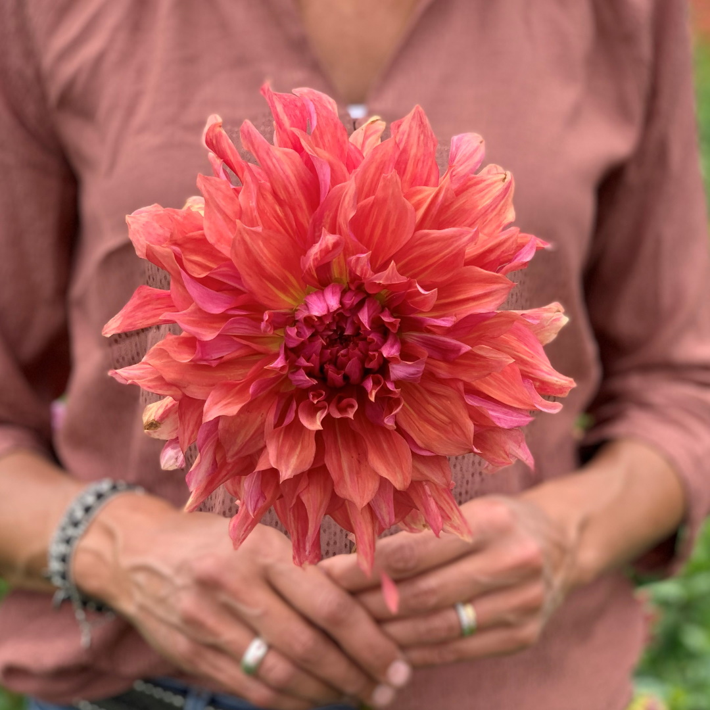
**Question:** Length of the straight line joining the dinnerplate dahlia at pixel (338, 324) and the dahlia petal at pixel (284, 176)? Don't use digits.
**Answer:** seventy millimetres

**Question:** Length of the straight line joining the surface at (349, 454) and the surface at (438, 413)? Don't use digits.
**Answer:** forty-four millimetres

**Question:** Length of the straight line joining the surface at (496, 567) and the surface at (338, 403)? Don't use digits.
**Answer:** two hundred seventy-two millimetres

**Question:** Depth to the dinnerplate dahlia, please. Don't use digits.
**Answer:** five hundred thirty-nine millimetres

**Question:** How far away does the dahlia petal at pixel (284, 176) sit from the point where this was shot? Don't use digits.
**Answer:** five hundred twenty-two millimetres

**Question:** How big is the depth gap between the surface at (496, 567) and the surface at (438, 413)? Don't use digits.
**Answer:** two hundred thirty-seven millimetres

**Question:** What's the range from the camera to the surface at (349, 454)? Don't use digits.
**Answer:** five hundred thirty-two millimetres

